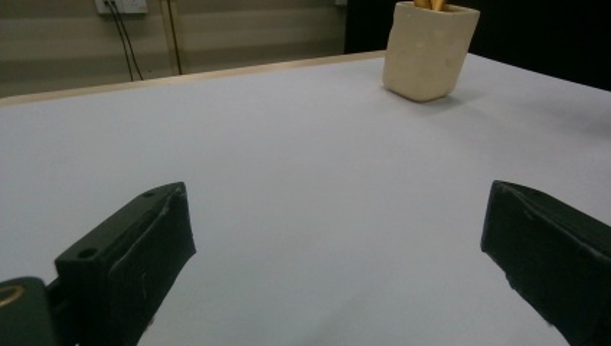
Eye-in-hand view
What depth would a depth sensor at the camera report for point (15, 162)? Approx. 257 millimetres.
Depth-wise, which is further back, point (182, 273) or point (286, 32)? Point (286, 32).
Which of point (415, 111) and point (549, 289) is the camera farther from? Point (415, 111).
